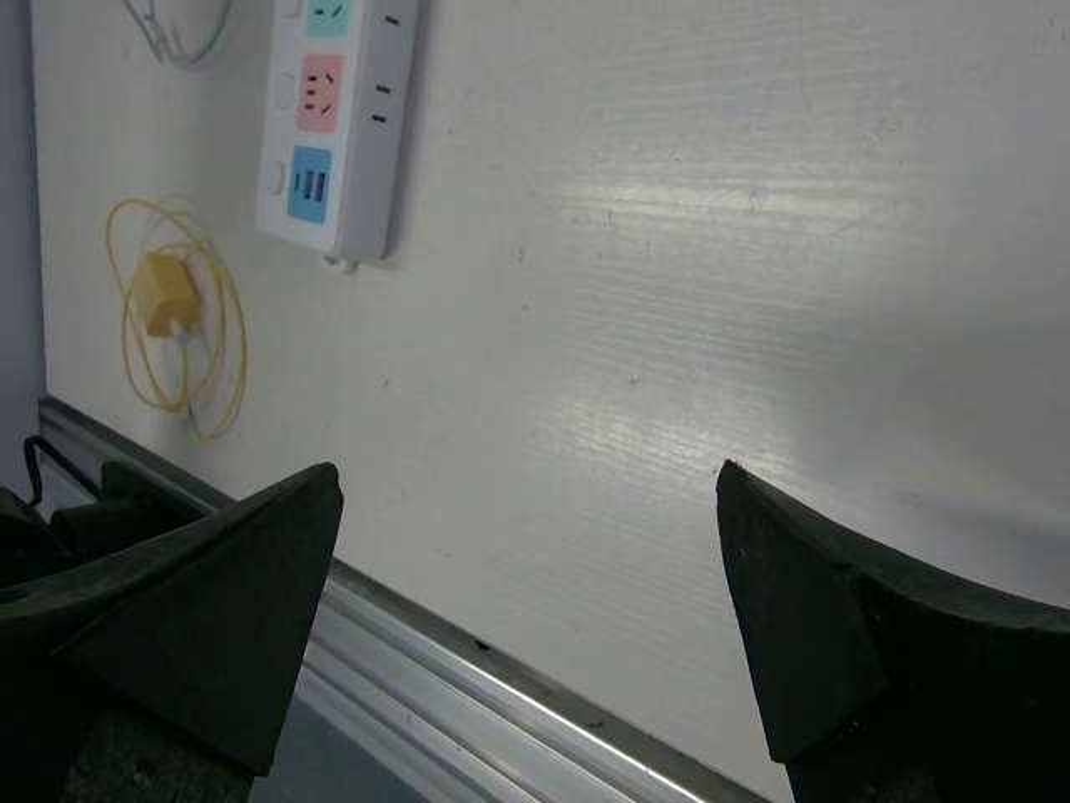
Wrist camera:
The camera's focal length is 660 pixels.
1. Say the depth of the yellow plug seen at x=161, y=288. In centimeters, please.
Roughly 44.5 cm
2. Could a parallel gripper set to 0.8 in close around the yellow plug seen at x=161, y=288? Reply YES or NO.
NO
